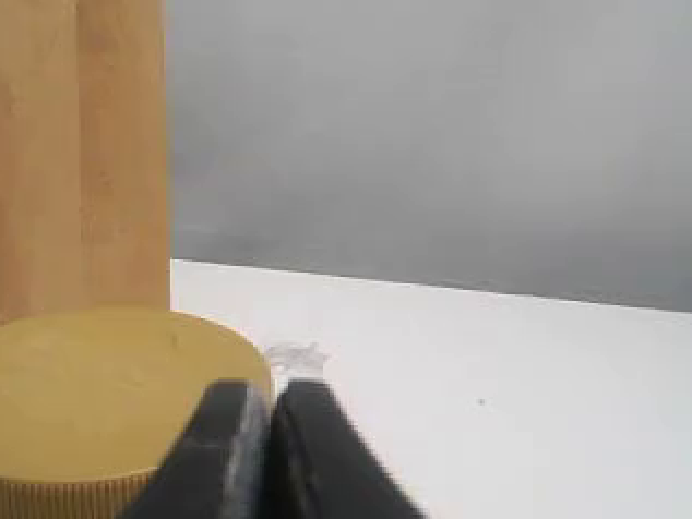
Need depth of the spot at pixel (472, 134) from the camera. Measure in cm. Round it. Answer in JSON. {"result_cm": 81}
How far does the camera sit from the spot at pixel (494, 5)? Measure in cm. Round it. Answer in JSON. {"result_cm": 77}
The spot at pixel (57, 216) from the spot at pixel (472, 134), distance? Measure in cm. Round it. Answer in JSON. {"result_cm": 47}
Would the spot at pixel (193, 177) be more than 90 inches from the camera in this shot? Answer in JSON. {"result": false}
